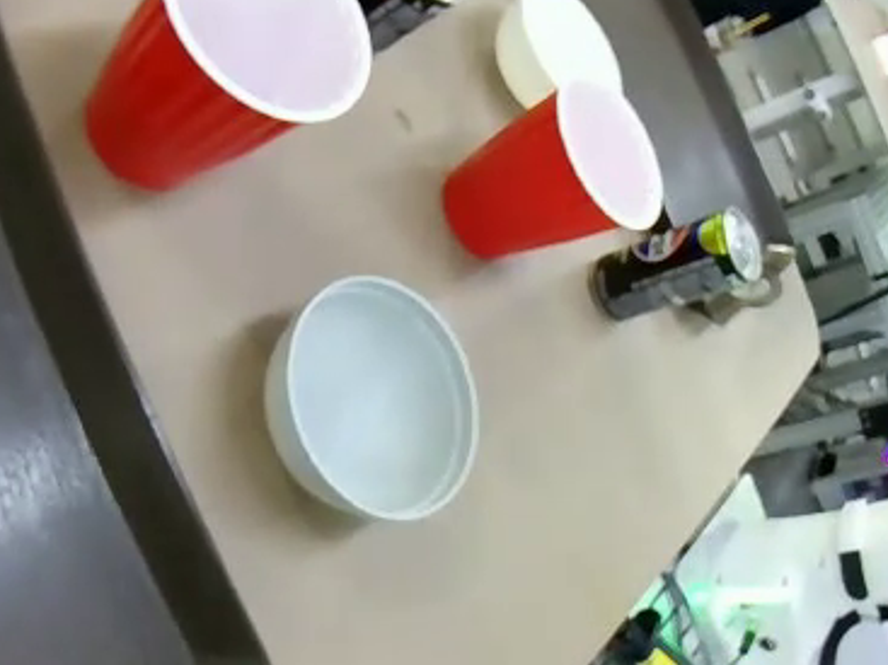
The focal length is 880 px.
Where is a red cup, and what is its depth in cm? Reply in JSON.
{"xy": [245, 44], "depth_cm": 35.6}
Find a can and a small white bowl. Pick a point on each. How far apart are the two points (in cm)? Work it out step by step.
Can: pixel (676, 267), depth: about 56.9 cm
Small white bowl: pixel (368, 388), depth: about 44.0 cm
Difference in the image plane: about 21.5 cm
Depth difference = 56.9 - 44.0 = 12.9 cm
Straight-line distance = sqrt(difference in the image plane^2 + depth difference^2) = sqrt(21.5^2 + 12.9^2) = 25.1 cm
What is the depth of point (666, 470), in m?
0.637
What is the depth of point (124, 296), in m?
0.374
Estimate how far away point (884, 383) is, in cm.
221.9
